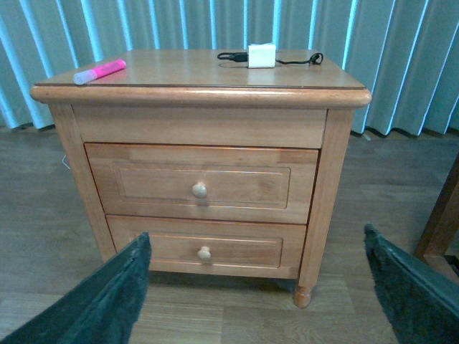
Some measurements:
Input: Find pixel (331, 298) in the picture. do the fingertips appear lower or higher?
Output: higher
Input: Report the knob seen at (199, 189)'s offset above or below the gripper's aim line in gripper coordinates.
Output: down: 18.1 centimetres
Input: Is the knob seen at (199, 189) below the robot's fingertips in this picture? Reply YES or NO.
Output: NO
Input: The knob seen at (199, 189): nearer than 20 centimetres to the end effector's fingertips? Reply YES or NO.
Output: NO
